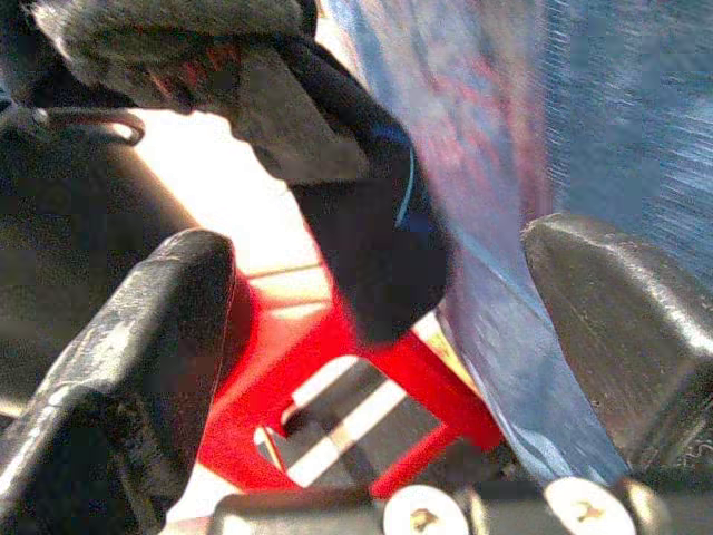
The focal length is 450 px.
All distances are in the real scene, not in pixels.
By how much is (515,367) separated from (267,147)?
270 mm

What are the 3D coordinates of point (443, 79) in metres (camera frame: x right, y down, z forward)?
(0.048, -0.102, 0.251)

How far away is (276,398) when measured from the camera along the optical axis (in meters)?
0.448

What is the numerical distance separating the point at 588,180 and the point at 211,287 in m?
0.156

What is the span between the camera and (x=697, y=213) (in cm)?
14.0

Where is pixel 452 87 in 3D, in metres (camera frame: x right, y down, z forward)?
(0.052, -0.095, 0.245)

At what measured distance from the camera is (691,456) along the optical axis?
0.062m

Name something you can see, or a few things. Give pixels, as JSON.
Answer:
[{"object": "dark garment", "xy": [357, 224]}]

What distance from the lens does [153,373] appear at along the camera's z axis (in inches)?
2.39

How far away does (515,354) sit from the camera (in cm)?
33.9

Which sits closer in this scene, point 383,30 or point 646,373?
point 646,373

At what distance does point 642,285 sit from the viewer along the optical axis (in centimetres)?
6.7

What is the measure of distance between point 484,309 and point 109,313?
0.321 m

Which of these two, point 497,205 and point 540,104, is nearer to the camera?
point 540,104

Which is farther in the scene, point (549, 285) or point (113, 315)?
point (549, 285)

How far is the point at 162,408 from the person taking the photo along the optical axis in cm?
6.3

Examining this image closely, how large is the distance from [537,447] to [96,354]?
41.0 centimetres

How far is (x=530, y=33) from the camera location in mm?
164
